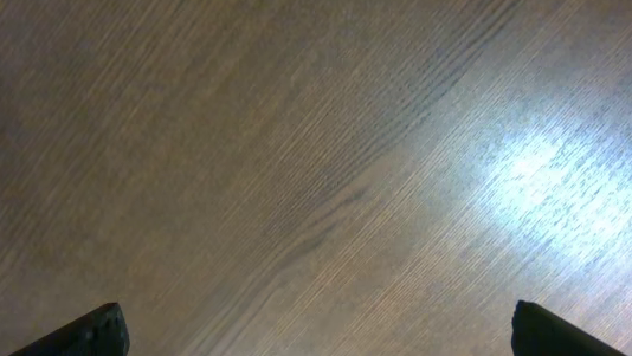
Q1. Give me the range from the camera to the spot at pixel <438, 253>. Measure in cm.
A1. The depth is 31.1 cm.

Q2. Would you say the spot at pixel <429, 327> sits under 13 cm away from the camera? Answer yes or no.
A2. No

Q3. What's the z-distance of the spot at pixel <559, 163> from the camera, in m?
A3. Its depth is about 0.303 m.

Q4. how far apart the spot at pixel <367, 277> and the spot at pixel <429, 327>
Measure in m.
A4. Around 0.072 m, point to point.

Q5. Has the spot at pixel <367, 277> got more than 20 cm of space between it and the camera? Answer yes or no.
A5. Yes

